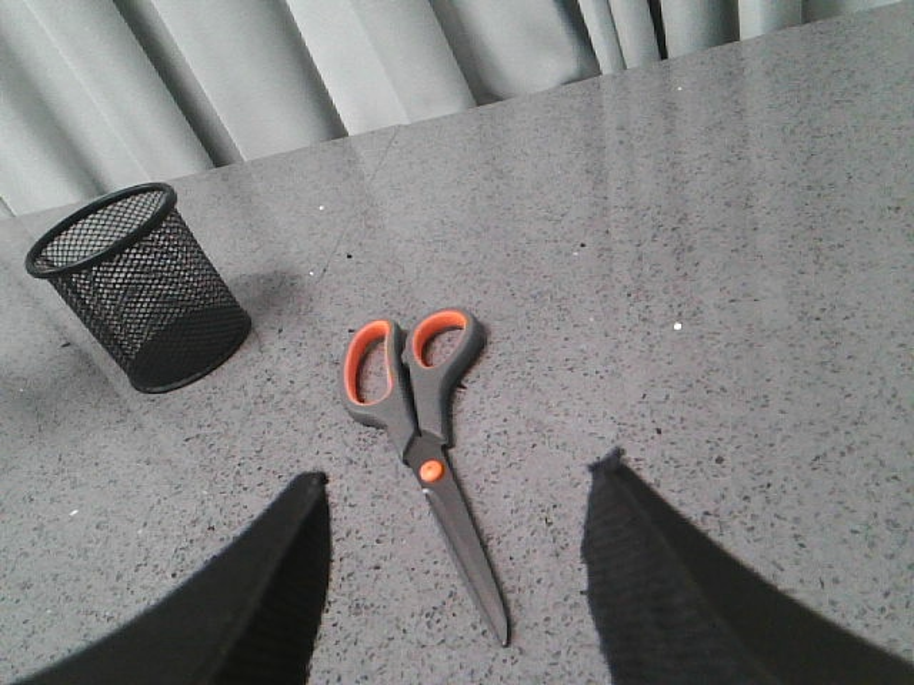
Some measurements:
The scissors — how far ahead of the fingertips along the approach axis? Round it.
20 centimeters
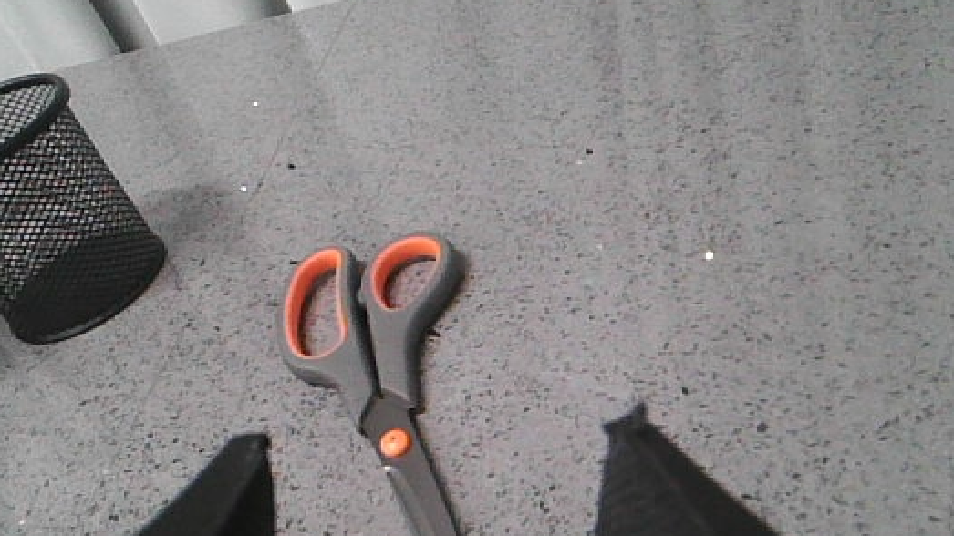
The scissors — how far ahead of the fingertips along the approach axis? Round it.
20 centimeters
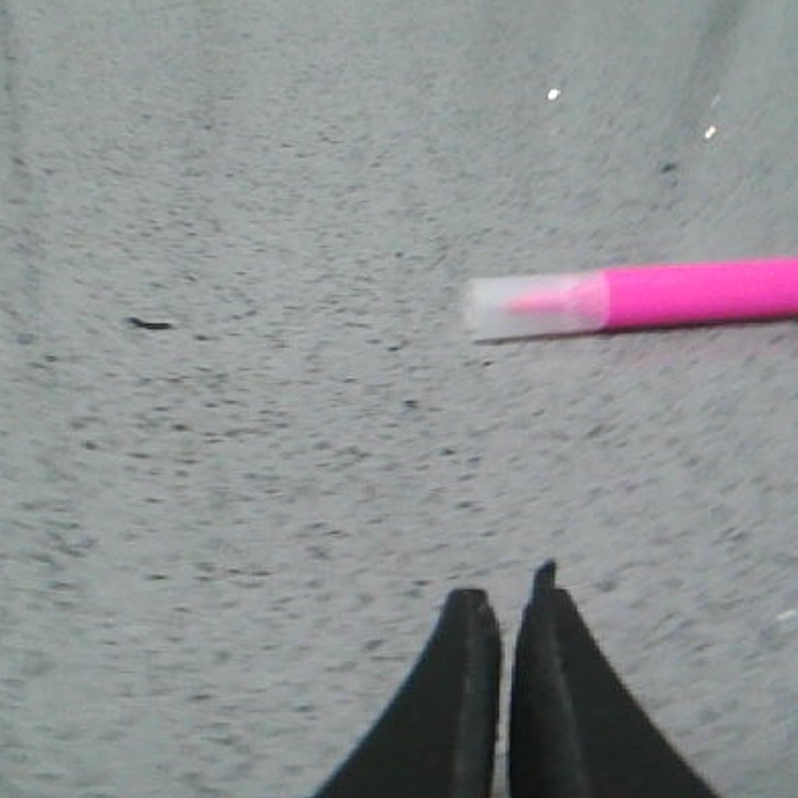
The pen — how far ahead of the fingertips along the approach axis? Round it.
15 centimeters
